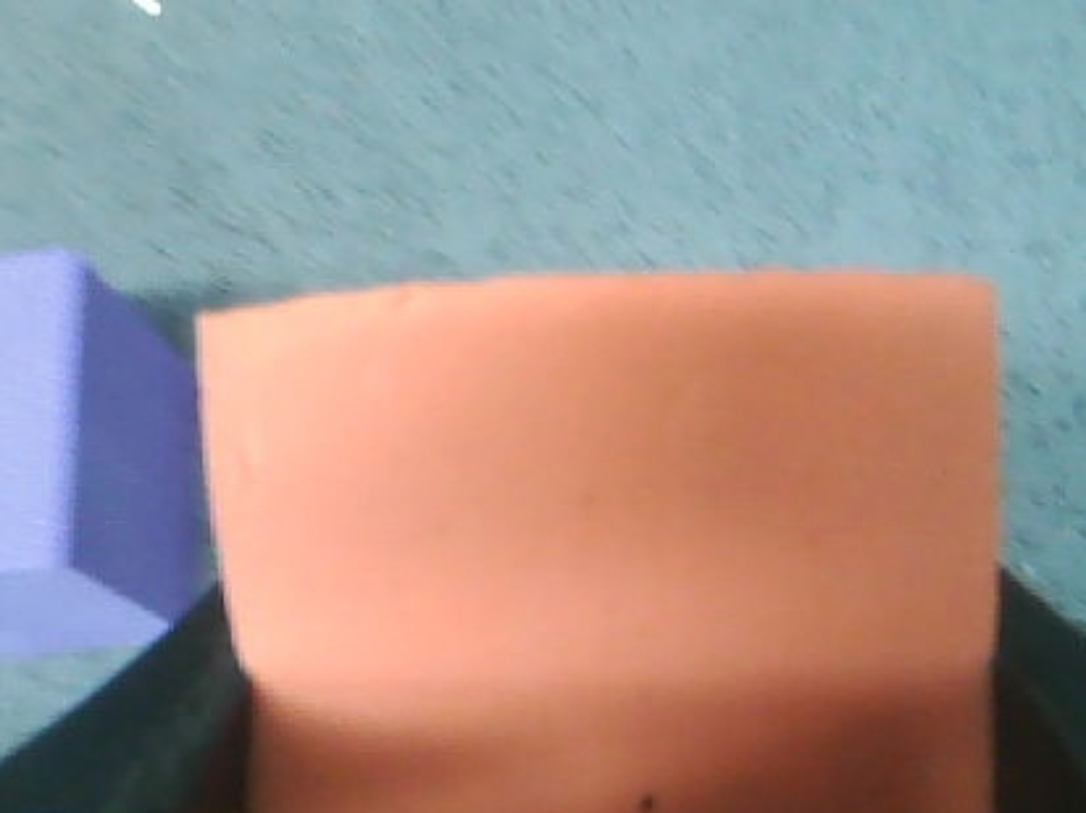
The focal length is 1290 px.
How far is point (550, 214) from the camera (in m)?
0.306
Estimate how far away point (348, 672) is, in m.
0.087
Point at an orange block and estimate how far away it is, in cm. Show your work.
Position in the image: (613, 564)
Edge pixels: (237, 640), (992, 640)
Apparent size = 992 - 237 = 755 px
Actual size ≈ 5.4 cm
Depth = focal length · actual size / apparent size = 1290 · 5.4 / 755 = 9.2 cm
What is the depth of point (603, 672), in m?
0.090
